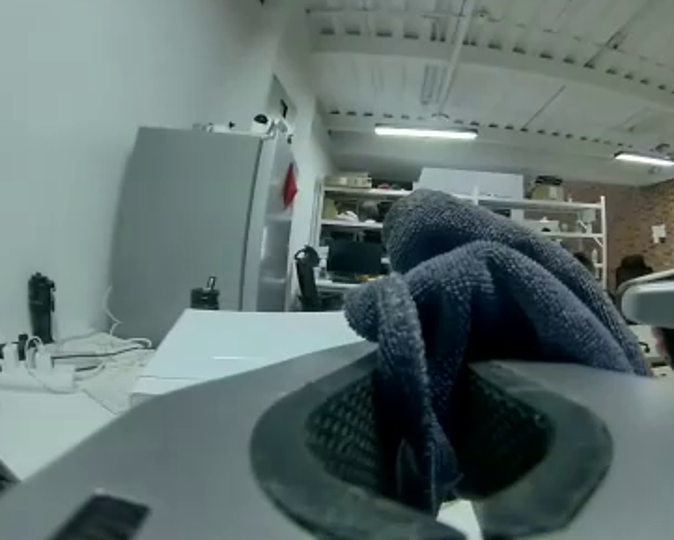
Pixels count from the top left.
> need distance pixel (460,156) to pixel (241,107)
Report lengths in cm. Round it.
300 cm
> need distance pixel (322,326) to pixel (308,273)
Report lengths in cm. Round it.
188 cm
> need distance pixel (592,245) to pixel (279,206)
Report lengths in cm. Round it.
429 cm
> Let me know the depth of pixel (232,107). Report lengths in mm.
1518 mm
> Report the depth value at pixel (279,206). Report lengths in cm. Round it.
109 cm
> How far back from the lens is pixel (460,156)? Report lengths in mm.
3373 mm
